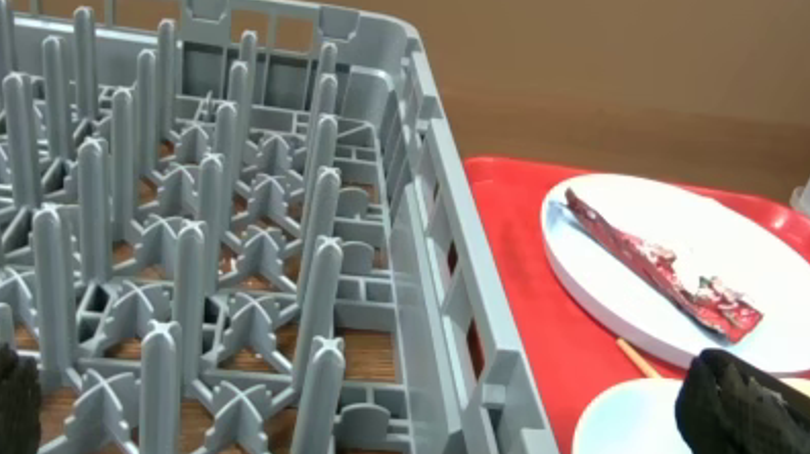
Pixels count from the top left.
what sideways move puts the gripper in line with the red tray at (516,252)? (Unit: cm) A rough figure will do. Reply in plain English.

Roughly 10 cm to the right for the red tray at (516,252).

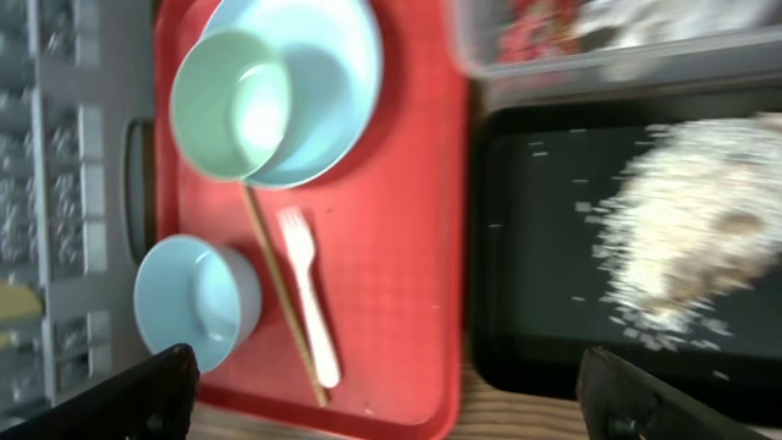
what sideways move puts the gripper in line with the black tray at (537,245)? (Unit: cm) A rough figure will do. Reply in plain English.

Roughly 11 cm to the right for the black tray at (537,245).

